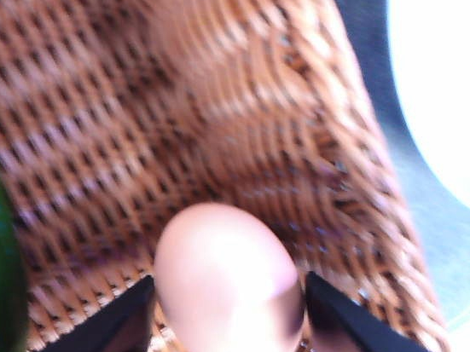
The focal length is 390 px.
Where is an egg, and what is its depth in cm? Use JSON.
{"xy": [229, 291], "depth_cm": 10.3}
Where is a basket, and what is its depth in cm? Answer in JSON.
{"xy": [136, 103], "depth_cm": 13.2}
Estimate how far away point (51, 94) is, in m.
0.12
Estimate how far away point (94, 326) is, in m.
0.09
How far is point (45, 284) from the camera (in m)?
0.13
